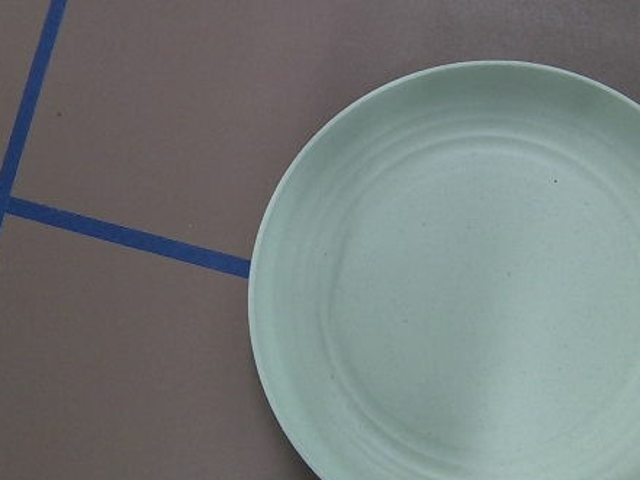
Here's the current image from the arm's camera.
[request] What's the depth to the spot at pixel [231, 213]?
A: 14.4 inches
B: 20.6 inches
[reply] A
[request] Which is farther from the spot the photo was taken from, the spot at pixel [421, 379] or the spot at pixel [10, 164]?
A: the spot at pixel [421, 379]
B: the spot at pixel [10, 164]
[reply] B
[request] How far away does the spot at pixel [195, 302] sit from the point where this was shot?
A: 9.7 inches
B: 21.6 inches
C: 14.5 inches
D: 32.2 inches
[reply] C
